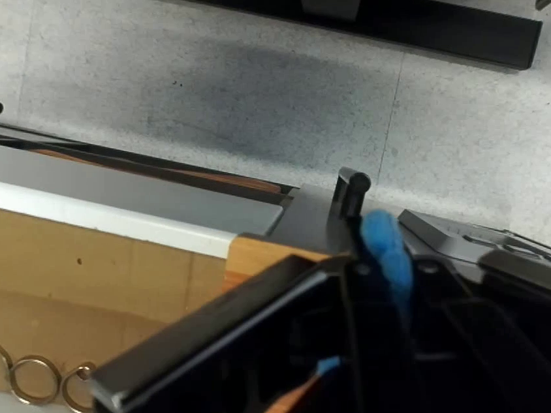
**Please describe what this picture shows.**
The picture shows a tilted view past dark gripper hardware with blue parts, with a brown surface with a white edge at the lower left and a speckled grey floor beyond it.

**How far from the camera would you say the point at x=110, y=286 is? No need to be exact.**
The camera is 33 centimetres from the point at x=110, y=286.

**Is it more than 30 centimetres from the camera to the point at x=467, y=181? (Y/N)**
Y

**From where this photo was taken, how far away is the point located at x=388, y=250? No need to be exact.**
It's roughly 14 centimetres from the lens.

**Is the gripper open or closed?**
It cannot be determined clearly from this view.

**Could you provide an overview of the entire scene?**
The scene is an indoor space viewed at an angle, with a light grey speckled floor across the upper part and a dark, straight-edged object at the top. At the lower left is a brown surface with a white edge, with metallic rings or coils near the corner. Dark mechanical parts with blue pieces occupy the lower right, close to the camera.

